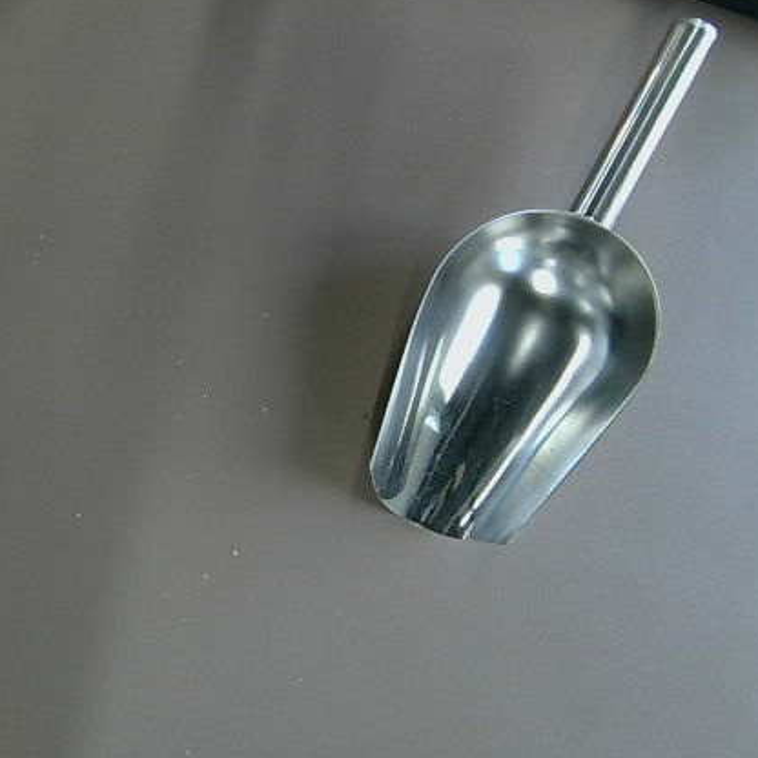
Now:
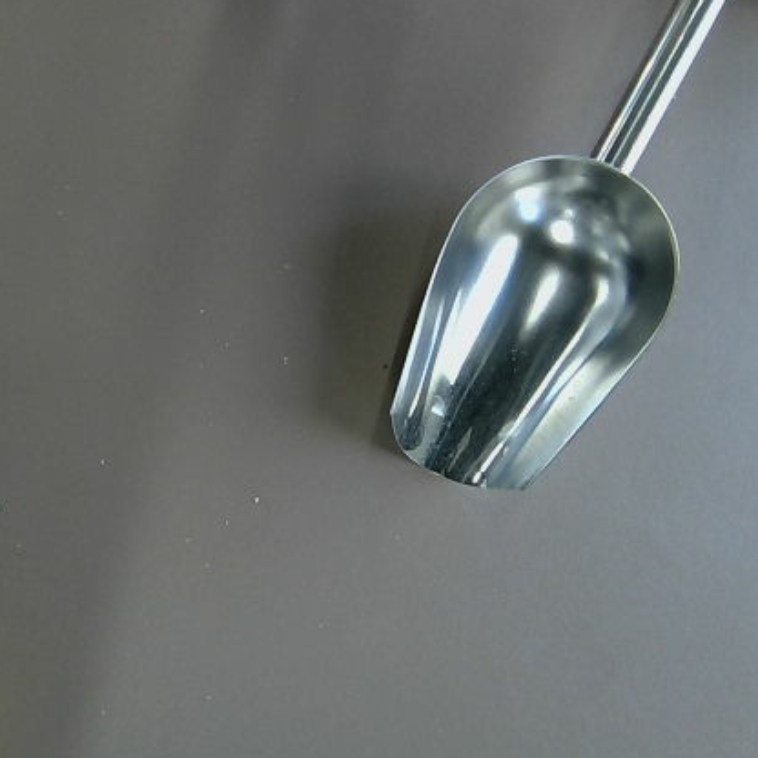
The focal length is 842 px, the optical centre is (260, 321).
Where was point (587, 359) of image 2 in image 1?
[569, 410]
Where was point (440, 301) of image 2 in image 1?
[421, 350]
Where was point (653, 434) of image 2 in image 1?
[637, 483]
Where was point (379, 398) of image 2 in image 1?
[360, 448]
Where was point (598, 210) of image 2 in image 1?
[580, 261]
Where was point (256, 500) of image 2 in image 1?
[235, 552]
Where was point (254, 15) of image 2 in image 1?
[232, 60]
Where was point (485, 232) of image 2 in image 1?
[466, 281]
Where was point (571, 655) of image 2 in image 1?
[554, 707]
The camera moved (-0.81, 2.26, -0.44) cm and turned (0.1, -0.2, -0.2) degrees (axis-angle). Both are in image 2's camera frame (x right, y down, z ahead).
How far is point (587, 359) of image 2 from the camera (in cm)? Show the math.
In image 1: (569, 410)
Lens distortion: small
Without the rotation = (569, 410) rotated by (-0.1, 0.2, 0.2) degrees = (572, 413)
Disparity in y = 413 − 359 = 54 px
Pixels from centre = 413 − 321 = 92 px
Depth = (focal length × move down − pixels from centre × move ahead) ÷ disparity = (842 × 2.26 − 92 × (-0.44)) ÷ 54 = (1902.92 − (-40.48)) ÷ 54 = 1943.4 ÷ 54 = 36.0 cm
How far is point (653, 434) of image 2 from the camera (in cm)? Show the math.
In image 1: (637, 483)
Lens distortion: small
Without the rotation = (637, 483) rotated by (-0.1, 0.2, 0.2) degrees = (640, 486)
Disparity in y = 486 − 434 = 52 px
Pixels from centre = 486 − 321 = 165 px
Depth = (focal length × move down − pixels from centre × move ahead) ÷ disparity = (842 × 2.26 − 165 × (-0.44)) ÷ 52 = (1902.92 − (-72.6)) ÷ 52 = 1975.52 ÷ 52 = 38.0 cm
